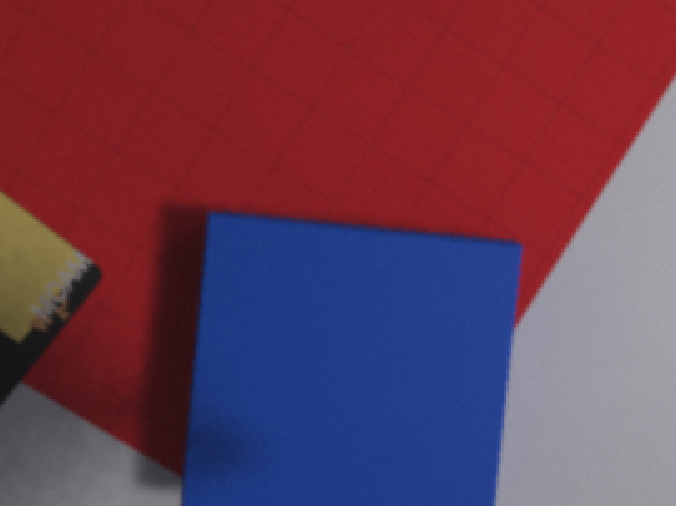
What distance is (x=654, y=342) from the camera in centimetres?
23.8

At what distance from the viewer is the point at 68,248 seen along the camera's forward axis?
250mm

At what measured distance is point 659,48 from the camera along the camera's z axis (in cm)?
23.2

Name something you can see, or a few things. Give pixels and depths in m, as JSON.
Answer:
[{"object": "box", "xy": [350, 377], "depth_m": 0.222}]

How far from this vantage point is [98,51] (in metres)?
0.246

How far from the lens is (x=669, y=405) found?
0.238m
